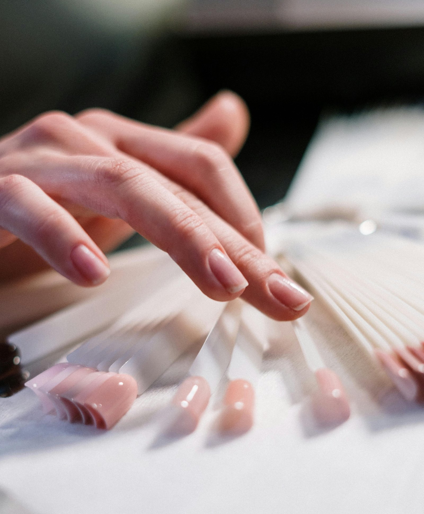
The distance between the lens and the press-on nail tip at (190, 404) is 18.9 cm.
Seen from the camera, the spot at (137, 403) lies at a depth of 20.3 cm.
The spot at (415, 409) has a depth from the camera of 18.2 cm.
The distance between the lens and the spot at (3, 424) is 20.3 cm.
Measured from the camera, the spot at (95, 270) is 21.0 cm away.
